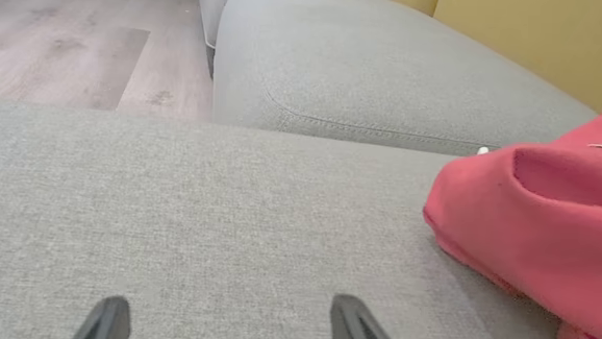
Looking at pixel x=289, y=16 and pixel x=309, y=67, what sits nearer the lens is pixel x=309, y=67.
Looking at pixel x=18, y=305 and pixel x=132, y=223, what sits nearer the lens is pixel x=18, y=305.
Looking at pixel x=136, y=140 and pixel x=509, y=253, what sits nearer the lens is pixel x=509, y=253.
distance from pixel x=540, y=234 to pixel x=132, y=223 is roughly 0.167 m
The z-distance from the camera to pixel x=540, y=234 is 0.196 m.
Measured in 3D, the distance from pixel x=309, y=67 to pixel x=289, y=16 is 0.315 m.
